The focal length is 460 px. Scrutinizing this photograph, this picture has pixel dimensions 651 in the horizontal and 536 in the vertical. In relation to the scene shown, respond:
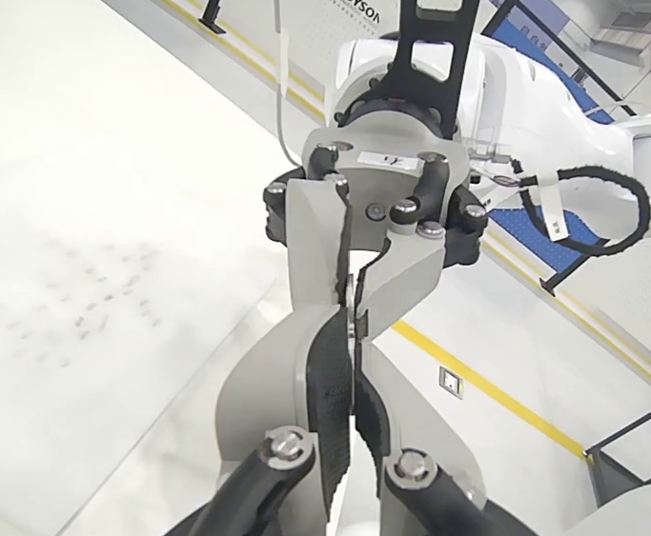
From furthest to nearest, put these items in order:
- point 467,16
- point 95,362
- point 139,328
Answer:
point 139,328 > point 95,362 > point 467,16

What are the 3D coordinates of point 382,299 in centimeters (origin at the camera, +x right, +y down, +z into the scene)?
(1.8, 1.0, 14.3)

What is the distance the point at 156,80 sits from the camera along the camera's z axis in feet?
1.935

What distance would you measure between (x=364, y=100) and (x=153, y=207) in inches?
9.29

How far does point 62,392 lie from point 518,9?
312.6cm

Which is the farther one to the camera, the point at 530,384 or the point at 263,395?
the point at 530,384

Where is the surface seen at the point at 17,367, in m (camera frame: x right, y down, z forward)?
(-0.168, 0.053, 0.249)

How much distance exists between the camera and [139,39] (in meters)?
0.644

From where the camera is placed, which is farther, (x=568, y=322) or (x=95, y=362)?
(x=568, y=322)

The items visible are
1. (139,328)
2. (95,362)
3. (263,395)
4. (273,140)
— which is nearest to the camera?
(263,395)

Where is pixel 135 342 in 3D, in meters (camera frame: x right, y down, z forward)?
(-0.125, 0.049, 0.303)

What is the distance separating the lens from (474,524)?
69 millimetres

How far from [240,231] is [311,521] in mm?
396

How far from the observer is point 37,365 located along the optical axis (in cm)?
25.5

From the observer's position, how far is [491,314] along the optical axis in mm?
2538

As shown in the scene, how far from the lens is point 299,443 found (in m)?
0.088

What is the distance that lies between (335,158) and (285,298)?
0.252 metres

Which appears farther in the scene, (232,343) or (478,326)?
(478,326)

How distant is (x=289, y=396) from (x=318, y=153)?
0.124m

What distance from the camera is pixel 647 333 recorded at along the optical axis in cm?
334.7

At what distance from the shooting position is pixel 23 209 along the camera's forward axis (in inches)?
13.01

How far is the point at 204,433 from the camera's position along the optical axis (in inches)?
11.13

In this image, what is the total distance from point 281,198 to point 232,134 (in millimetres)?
453
